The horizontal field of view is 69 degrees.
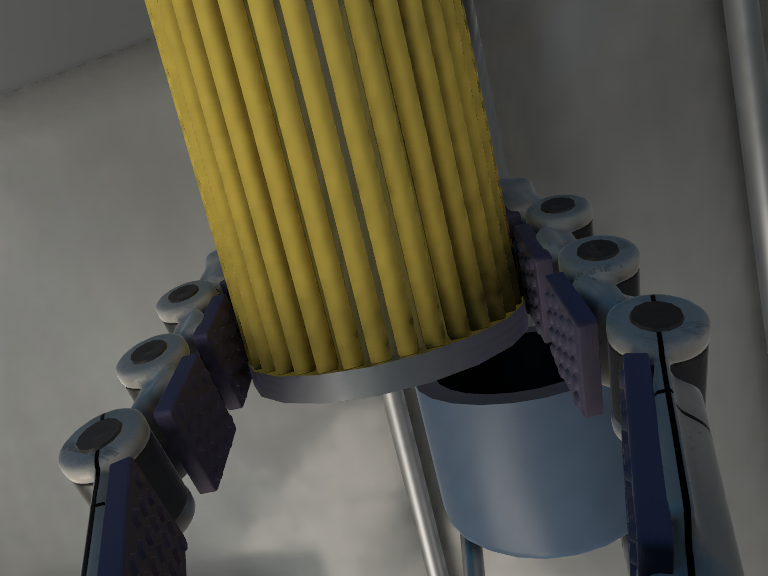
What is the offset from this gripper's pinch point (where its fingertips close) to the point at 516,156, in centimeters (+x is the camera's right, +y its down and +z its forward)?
(8.6, -7.9, 20.4)

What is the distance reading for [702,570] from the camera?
0.061 m

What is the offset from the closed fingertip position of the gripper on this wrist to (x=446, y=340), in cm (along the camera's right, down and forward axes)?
(1.4, 1.4, -4.0)

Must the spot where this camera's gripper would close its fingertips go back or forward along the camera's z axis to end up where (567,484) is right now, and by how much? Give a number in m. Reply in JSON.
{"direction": "forward", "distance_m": 0.069}

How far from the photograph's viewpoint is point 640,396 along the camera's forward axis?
0.251ft

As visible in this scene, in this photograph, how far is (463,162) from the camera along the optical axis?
0.113m

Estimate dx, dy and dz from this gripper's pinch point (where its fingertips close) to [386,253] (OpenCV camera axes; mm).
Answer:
(3, -2, -44)

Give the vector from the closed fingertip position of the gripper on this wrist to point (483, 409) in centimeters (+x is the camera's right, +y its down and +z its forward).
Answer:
(4.1, 5.2, 7.0)

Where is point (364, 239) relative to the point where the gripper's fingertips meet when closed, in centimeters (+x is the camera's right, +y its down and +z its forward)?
(-0.2, -0.5, -4.2)

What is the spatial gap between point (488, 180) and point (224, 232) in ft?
0.184

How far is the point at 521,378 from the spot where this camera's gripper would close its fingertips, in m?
0.178

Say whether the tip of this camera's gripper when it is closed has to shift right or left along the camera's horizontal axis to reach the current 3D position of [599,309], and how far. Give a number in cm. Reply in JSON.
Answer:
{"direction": "right", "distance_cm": 4.1}

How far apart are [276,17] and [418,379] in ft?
0.233

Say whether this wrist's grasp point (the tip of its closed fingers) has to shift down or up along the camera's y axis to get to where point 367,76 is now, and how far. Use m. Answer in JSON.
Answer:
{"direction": "up", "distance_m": 0.034}

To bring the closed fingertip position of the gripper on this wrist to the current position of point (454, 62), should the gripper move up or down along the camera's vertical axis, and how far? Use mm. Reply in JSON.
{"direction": "up", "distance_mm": 42}

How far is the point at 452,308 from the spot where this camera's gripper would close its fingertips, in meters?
0.043

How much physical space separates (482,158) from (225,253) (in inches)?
2.30

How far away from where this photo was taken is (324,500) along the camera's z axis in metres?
0.450

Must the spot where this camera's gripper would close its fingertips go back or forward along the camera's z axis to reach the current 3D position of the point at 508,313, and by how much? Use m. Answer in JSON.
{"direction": "back", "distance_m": 0.028}

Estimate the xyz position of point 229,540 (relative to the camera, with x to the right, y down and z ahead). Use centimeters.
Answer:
(-13.4, 21.8, 48.5)
